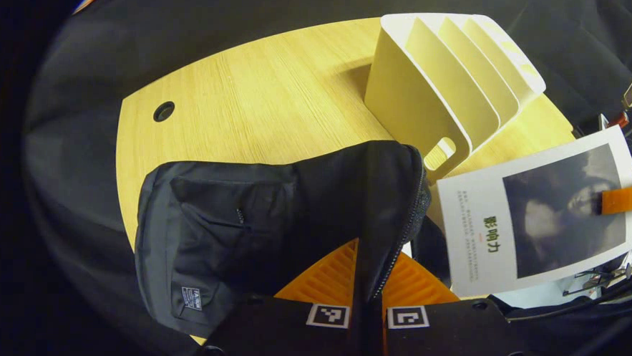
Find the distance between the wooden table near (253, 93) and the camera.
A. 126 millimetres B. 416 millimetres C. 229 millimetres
B
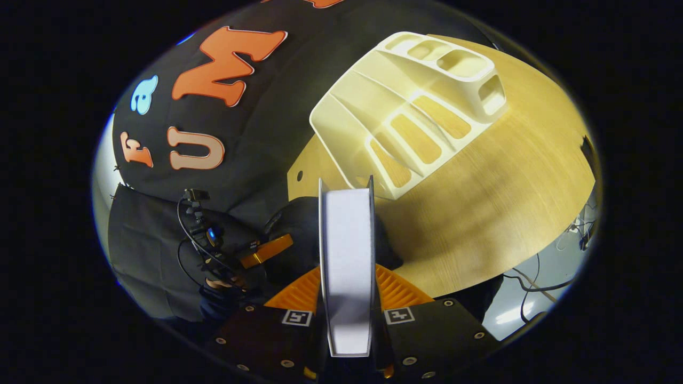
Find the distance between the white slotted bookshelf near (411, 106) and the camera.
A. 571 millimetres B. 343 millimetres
B
